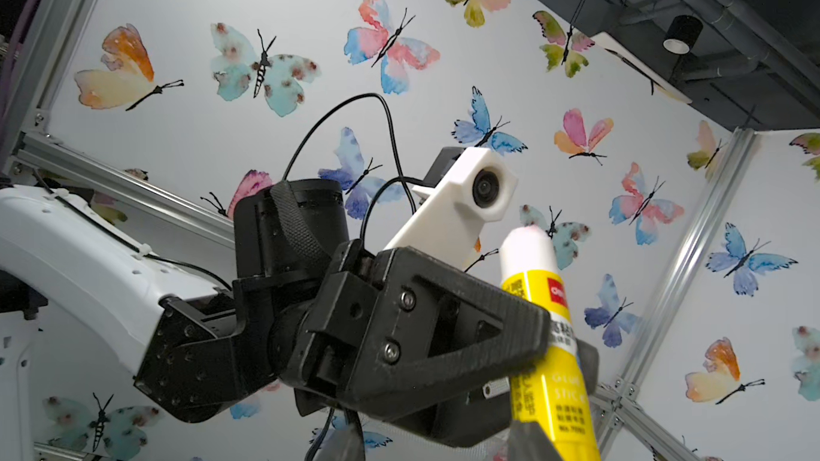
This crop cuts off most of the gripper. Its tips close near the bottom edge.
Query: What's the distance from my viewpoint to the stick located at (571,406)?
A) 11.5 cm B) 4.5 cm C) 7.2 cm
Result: A
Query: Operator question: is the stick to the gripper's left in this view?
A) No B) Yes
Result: A
